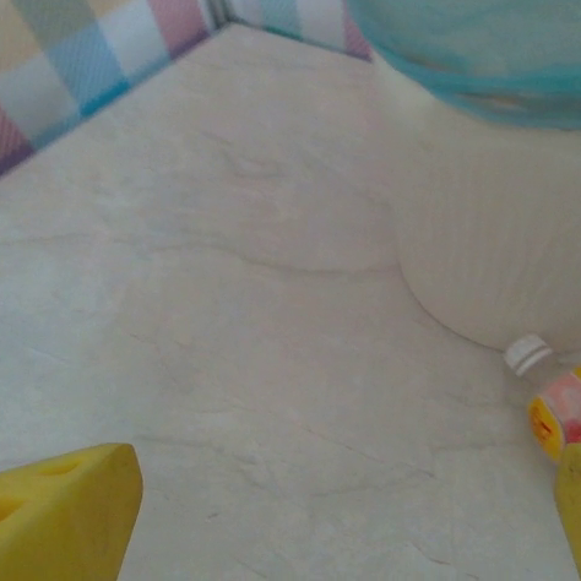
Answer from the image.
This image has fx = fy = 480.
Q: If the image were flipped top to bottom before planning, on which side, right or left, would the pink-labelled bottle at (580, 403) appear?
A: right
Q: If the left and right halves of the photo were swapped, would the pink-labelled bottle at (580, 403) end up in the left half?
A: yes
